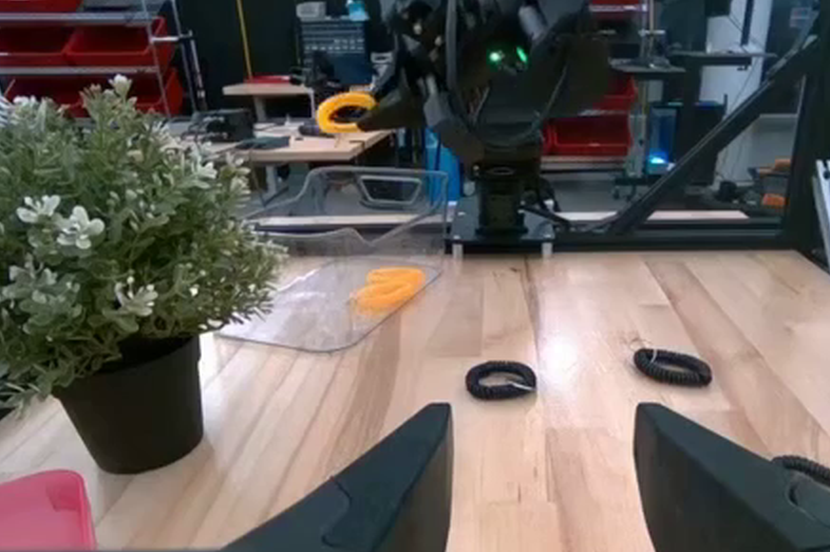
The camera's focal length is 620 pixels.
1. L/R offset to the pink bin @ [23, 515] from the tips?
Just about 22.1 centimetres to the left.
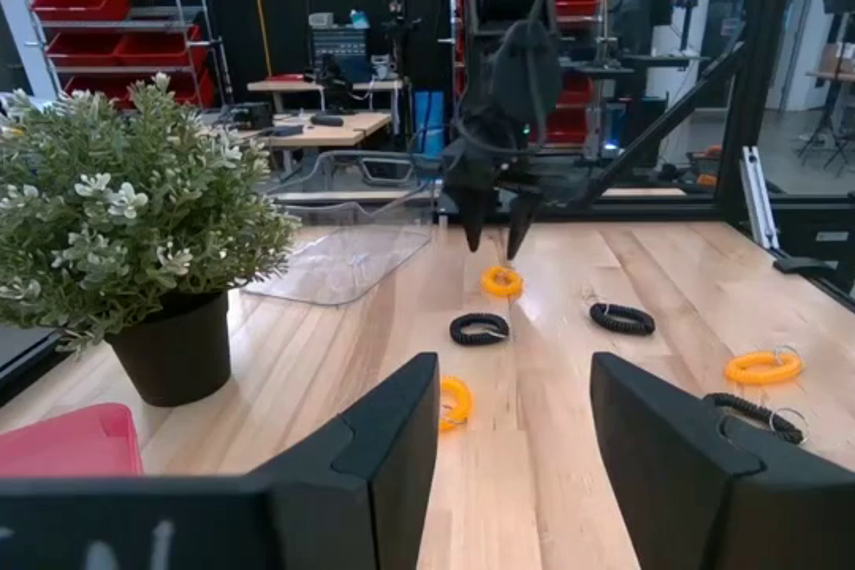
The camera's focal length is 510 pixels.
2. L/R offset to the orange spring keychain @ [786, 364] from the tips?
Just about 24.5 centimetres to the right.
